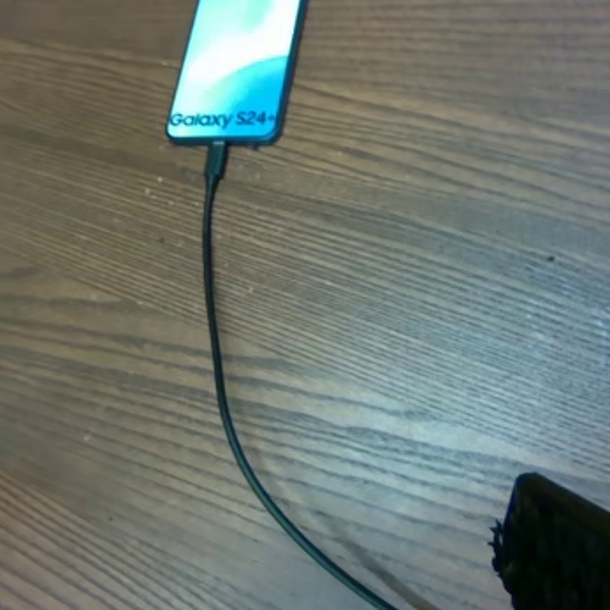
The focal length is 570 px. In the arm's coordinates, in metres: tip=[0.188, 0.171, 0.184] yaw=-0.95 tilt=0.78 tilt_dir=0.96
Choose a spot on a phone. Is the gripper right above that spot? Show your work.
Phone: pixel (239, 58)
Where the gripper would land: (360, 479)
Offset right in the picture ≈ -0.059 m
Offset up in the picture ≈ 0.250 m
Picture right, in the arm's axes = (cos(yaw), sin(yaw)) = (cos(-0.95), sin(-0.95)) = (0.582, -0.813)
Picture up, in the arm's axes = (-sin(yaw), cos(yaw)) = (0.813, 0.582)
Move = offset right * picture right + offset up * picture up = -0.059 * (0.582, -0.813) + 0.250 * (0.813, 0.582) = (0.169, 0.193) m
Goal = tip + move = (0.188, 0.171) + (0.169, 0.193) = (0.357, 0.364) m
Length of the move = sqrt(0.169^2 + 0.193^2) = 0.257 m
Lined up (within 0.02 m)? 0.257 >= 0.02, so no
